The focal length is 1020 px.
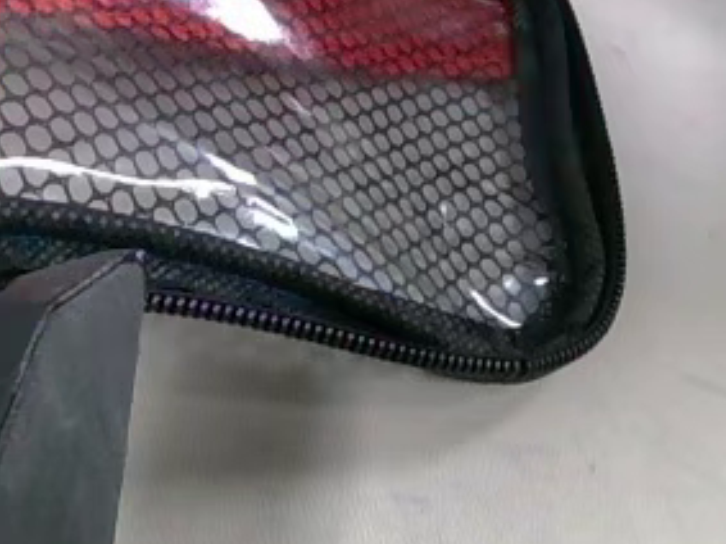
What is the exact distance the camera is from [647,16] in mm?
233

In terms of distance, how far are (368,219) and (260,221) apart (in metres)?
0.019

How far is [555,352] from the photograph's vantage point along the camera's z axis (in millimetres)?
158

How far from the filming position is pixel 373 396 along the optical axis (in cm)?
15.3

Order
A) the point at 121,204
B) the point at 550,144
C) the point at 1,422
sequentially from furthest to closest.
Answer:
1. the point at 550,144
2. the point at 121,204
3. the point at 1,422

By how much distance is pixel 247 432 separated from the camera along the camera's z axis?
0.142m

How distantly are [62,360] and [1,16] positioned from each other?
7.7 centimetres

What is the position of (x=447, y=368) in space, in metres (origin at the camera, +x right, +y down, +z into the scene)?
(0.012, 0.014, 0.150)

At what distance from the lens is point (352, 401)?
151mm

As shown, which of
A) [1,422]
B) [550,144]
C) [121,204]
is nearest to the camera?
[1,422]

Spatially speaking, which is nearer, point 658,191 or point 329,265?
point 329,265

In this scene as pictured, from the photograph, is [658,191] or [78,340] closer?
[78,340]

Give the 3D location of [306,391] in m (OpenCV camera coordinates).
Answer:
(-0.008, 0.017, 0.147)

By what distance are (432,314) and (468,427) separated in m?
0.020

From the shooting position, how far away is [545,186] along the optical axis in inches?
6.87

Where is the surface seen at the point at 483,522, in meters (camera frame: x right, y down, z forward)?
(0.018, 0.037, 0.151)

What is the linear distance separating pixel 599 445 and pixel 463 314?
0.033 meters

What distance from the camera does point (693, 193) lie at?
203 millimetres

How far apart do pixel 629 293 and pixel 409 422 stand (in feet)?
0.177

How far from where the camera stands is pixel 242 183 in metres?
0.145

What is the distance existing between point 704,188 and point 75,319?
0.508 feet

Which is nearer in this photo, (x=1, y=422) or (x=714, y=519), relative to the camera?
(x=1, y=422)

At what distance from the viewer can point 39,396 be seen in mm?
73
